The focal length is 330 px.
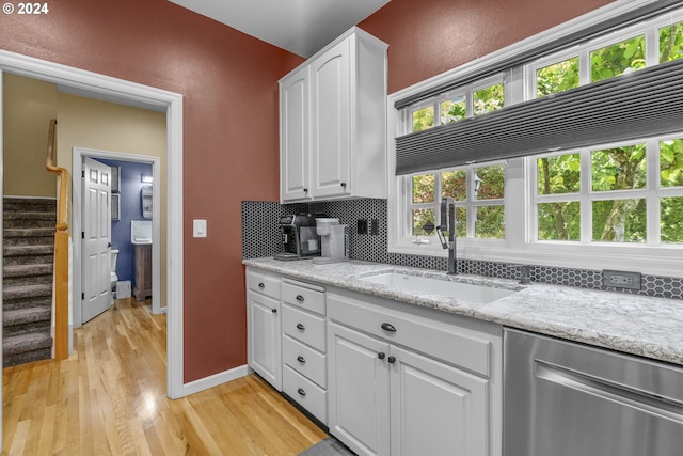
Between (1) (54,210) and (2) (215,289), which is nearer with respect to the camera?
(2) (215,289)

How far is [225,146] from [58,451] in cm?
209

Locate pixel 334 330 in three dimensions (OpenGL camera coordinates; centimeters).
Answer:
(-4, -55, -175)

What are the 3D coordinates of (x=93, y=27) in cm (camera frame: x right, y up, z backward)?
(-152, 123, -200)

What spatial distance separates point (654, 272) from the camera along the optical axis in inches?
50.6

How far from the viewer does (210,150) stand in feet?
8.11

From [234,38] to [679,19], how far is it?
8.65 ft

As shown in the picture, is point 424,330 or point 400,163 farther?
point 400,163

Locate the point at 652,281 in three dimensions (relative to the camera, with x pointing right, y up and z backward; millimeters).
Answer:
(1229, -211, -1290)

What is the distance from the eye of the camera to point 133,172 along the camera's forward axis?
561 cm

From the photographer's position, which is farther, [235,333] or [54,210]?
[54,210]

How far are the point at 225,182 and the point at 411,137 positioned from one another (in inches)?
56.9

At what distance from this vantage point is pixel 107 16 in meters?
2.05

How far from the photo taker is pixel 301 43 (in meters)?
2.80

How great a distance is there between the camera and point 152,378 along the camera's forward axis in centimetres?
255

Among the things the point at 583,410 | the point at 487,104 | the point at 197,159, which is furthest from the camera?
the point at 197,159

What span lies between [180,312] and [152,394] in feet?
2.02

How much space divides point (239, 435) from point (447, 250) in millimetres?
1631

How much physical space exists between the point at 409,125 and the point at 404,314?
1.44 metres

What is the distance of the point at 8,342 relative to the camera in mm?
2832

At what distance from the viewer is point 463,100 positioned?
2.03m

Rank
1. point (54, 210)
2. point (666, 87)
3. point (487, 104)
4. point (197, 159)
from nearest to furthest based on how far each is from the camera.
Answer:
point (666, 87) < point (487, 104) < point (197, 159) < point (54, 210)

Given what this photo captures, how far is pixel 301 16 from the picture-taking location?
2.45m
